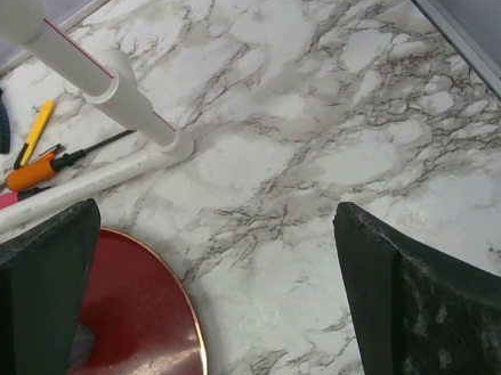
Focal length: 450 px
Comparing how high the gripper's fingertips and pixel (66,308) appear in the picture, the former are higher.
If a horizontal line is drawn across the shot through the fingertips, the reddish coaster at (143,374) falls below it.
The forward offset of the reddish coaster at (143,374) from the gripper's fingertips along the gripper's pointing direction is 4 centimeters.
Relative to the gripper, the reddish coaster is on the left.
